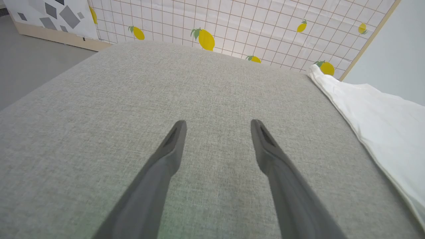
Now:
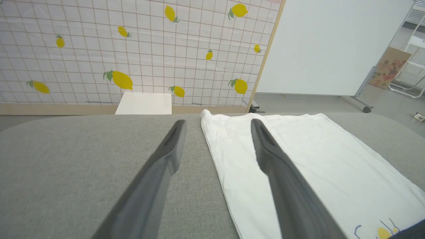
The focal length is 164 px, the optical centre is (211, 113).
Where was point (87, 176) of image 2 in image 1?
[201, 82]
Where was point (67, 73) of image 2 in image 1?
[162, 24]
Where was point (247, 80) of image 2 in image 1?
[336, 66]
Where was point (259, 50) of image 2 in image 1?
[364, 31]
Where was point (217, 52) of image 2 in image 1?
[312, 25]
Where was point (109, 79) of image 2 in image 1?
[195, 37]
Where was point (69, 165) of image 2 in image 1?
[184, 72]
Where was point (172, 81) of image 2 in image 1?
[252, 50]
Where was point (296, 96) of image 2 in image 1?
hidden
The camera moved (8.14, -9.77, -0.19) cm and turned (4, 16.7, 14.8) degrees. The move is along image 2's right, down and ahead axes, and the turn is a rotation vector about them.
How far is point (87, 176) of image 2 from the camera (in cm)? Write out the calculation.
Same point in image 1: (201, 82)
Lens distortion: too large to triangulate
Estimated depth ≈ 21.3 cm
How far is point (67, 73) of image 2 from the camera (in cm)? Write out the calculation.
Same point in image 1: (162, 24)
Lens distortion: too large to triangulate
Estimated depth ≈ 67.9 cm
